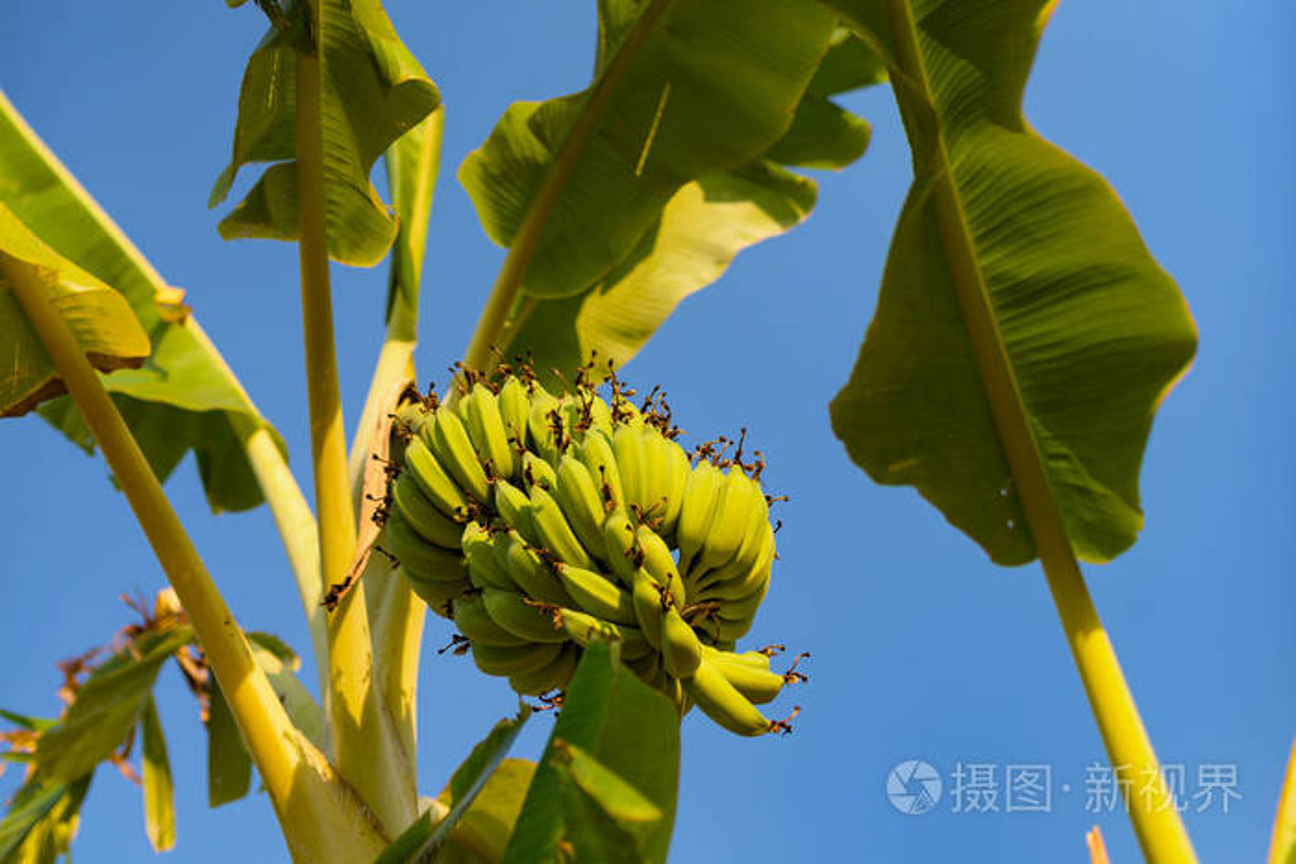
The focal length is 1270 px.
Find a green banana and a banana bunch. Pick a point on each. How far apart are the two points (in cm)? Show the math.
Green banana: pixel (697, 513), depth ≈ 124.3 cm
Banana bunch: pixel (587, 541), depth ≈ 123.8 cm
Gap in the image plane ≈ 11.0 cm
Depth gap = 124.3 - 123.8 = 0.5 cm
Total distance = sqrt(gap in the image plane^2 + depth gap^2) = sqrt(11.0^2 + 0.5^2) = 11.0 cm
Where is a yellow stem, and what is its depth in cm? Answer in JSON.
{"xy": [334, 496], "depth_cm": 165.1}
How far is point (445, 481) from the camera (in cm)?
135.7
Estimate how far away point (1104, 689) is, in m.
1.619
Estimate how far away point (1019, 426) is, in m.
1.770
